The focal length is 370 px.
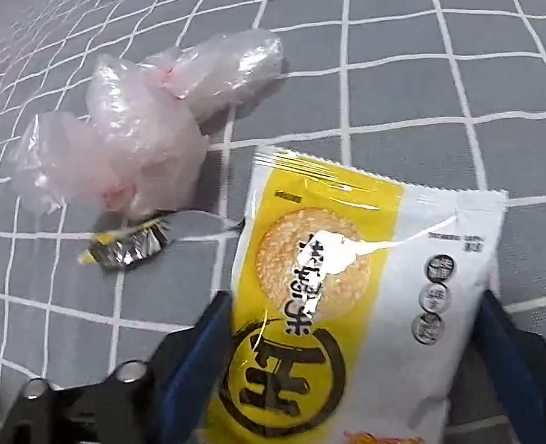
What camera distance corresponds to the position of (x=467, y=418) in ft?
0.295

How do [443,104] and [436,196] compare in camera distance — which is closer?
[436,196]

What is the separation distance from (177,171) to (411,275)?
0.082 m

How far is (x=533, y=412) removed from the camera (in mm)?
57

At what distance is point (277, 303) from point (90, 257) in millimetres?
100

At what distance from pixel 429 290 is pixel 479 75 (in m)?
0.101

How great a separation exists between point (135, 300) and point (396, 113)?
0.427ft

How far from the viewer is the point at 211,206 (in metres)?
0.147

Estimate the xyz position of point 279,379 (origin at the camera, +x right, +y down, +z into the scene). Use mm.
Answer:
(0, 47, 105)

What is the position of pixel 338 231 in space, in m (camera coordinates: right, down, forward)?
(0.021, 0.003, 0.116)

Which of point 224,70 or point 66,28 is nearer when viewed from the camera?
point 224,70

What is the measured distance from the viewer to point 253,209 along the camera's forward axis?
12.7cm

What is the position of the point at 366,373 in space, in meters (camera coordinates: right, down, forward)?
(0.025, 0.044, 0.098)

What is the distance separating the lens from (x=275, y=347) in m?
0.109

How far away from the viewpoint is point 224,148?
156 millimetres

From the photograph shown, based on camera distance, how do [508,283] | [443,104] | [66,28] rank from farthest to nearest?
[66,28] → [443,104] → [508,283]

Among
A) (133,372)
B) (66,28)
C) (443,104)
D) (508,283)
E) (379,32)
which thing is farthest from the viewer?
(66,28)

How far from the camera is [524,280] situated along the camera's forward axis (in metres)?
0.100

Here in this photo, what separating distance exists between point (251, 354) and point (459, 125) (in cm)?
11.2

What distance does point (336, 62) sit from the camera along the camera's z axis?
15.8 cm

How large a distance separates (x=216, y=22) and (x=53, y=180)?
144 mm

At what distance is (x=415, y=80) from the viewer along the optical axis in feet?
0.463

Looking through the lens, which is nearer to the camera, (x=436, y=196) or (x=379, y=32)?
(x=436, y=196)
